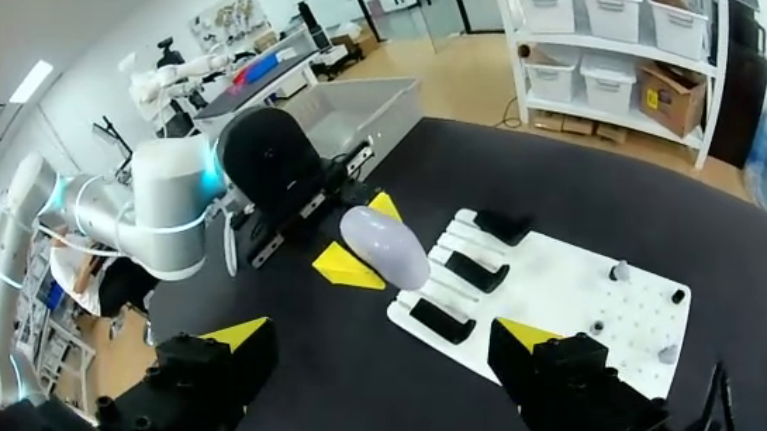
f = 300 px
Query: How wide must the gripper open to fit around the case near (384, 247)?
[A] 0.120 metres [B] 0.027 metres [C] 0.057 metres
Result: B
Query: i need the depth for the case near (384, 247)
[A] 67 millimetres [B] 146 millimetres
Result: B
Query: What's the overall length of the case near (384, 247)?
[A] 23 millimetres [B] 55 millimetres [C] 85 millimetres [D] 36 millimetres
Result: B
